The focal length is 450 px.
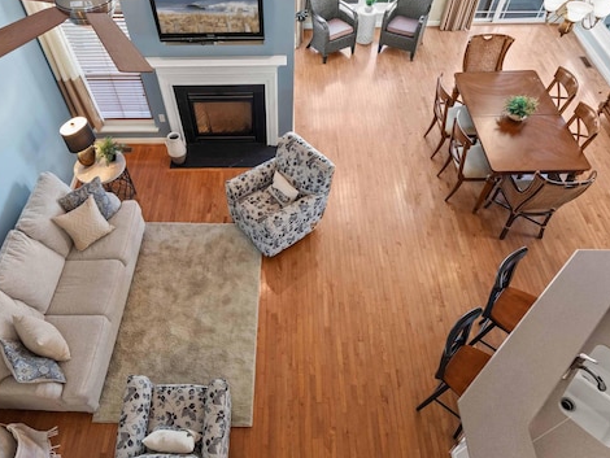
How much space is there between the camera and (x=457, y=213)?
16.5 feet

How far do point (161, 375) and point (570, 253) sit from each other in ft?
13.4

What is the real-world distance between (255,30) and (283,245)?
2.14m

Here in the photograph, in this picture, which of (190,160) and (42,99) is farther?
(190,160)

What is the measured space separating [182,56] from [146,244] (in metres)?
2.02

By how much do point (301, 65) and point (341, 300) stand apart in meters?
4.04

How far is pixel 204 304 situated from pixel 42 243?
1552mm

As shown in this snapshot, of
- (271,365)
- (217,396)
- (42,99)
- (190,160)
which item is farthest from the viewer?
(190,160)

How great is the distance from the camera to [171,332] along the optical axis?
13.2 feet

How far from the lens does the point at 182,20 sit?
4.35 metres

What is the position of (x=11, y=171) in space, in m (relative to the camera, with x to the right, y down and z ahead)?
(-2.75, -0.53, 4.05)

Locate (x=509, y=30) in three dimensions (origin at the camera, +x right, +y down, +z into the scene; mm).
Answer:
(3257, -3186, 7508)

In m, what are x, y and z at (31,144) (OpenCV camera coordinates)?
(-2.78, -0.86, 4.41)

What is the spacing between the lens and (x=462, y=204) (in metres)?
5.12

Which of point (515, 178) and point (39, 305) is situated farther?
point (515, 178)

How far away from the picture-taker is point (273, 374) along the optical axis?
12.6 ft

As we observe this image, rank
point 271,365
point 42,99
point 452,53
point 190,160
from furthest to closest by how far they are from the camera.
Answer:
1. point 452,53
2. point 190,160
3. point 42,99
4. point 271,365

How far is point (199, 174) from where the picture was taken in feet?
17.5

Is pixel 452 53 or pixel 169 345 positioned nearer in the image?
pixel 169 345

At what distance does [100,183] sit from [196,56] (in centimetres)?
166

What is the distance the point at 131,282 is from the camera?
14.2 ft

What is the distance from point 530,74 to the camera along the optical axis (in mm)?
5365

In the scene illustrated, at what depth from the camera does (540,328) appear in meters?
2.96
